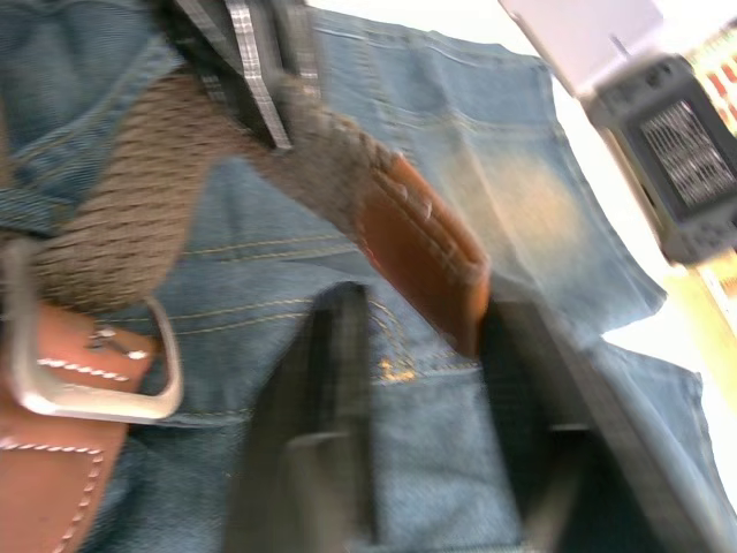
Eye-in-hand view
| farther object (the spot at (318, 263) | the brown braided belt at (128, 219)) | spot at (318, 263) |
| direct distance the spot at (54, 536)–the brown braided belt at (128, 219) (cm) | 7.0 |
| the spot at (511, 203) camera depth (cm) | 34.0 |
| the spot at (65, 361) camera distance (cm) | 9.4 |
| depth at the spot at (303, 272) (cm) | 20.6 |
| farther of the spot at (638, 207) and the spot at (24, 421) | spot at (638, 207) |
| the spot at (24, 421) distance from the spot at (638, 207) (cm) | 55.7 |
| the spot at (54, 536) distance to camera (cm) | 9.6 |
